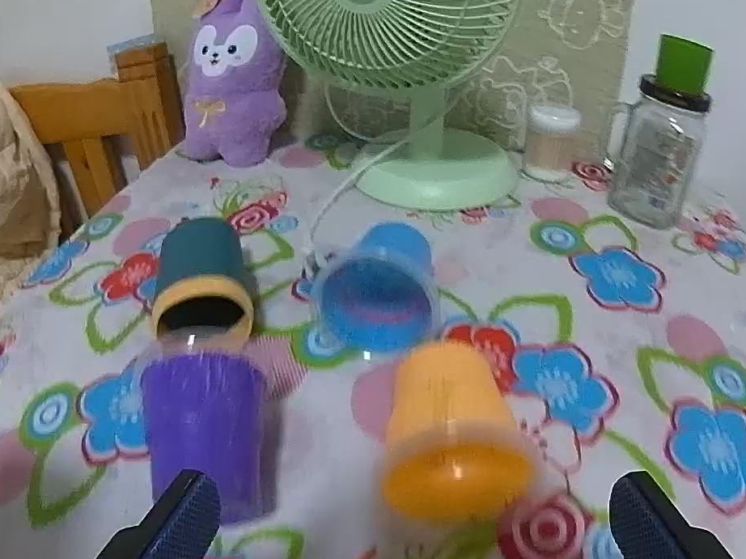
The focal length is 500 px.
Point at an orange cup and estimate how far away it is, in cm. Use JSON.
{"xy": [451, 432], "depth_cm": 19.5}
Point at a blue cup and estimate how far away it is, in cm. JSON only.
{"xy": [376, 289], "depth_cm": 35.4}
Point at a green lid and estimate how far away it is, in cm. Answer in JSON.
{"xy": [684, 66], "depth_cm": 34.7}
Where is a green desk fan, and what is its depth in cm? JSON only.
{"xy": [393, 10], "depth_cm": 30.1}
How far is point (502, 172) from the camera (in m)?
0.48
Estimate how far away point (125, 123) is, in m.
0.56
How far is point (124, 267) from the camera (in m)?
0.39
